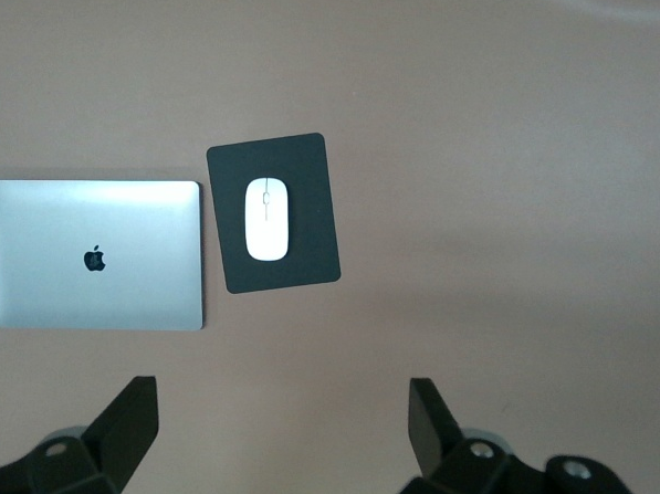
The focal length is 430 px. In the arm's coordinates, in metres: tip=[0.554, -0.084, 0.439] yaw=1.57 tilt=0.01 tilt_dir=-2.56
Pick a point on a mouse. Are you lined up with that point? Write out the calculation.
Mouse: at (265, 195)
Going straight down, the gripper lands at: (304, 255)
Offset right in the picture ≈ -0.050 m
Offset up in the picture ≈ 0.087 m
Picture right, in the arm's axes = (cos(yaw), sin(yaw)) = (cos(1.57), sin(1.57)) = (0.001, 1.000)
Picture up, in the arm's axes = (-sin(yaw), cos(yaw)) = (-1.000, 0.001)
Move = offset right × picture right + offset up × picture up = -0.050 × (0.001, 1.000) + 0.087 × (-1.000, 0.001) = (-0.087, -0.050) m
Target = tip + move = (0.554, -0.084) + (-0.087, -0.050) = (0.467, -0.134) m
Distance to move = √((-0.087)² + (-0.050)²) = 0.100 m
Lined up (within 0.02 m)? 0.100 ≥ 0.02, so no
